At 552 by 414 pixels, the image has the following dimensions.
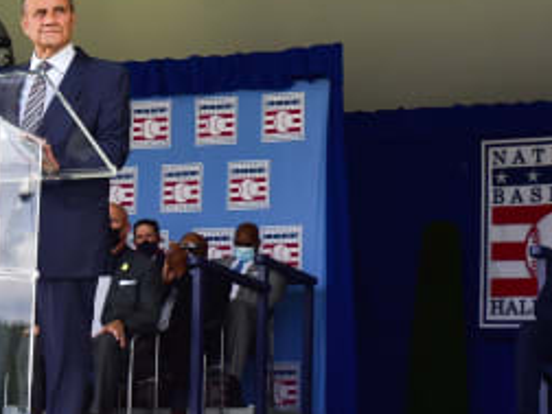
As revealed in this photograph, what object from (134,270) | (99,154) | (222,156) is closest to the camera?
(99,154)

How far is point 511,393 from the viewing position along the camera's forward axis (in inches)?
294

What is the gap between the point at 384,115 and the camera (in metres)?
7.94

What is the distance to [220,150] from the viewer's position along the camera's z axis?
24.5 feet

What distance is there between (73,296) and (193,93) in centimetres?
432

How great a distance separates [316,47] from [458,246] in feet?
4.41

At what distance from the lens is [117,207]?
6854 millimetres

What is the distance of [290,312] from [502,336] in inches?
47.6

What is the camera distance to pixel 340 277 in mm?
7090

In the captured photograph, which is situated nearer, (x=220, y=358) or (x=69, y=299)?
(x=69, y=299)

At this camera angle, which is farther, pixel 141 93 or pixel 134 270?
pixel 141 93

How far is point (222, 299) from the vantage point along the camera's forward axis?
629 centimetres

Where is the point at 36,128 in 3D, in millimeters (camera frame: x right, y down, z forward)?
(-540, -178, 3272)

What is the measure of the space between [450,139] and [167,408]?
7.70 feet

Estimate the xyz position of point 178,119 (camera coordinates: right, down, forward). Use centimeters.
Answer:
(-51, -47, 762)

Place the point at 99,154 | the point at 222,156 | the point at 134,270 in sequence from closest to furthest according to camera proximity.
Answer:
the point at 99,154
the point at 134,270
the point at 222,156

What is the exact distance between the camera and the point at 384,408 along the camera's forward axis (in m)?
7.72

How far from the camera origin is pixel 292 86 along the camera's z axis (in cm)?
734

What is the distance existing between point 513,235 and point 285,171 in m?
1.30

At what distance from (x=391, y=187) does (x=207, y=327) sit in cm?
202

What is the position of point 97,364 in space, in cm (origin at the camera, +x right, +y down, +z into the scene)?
(-72, 64, 585)

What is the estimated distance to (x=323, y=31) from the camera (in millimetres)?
8118
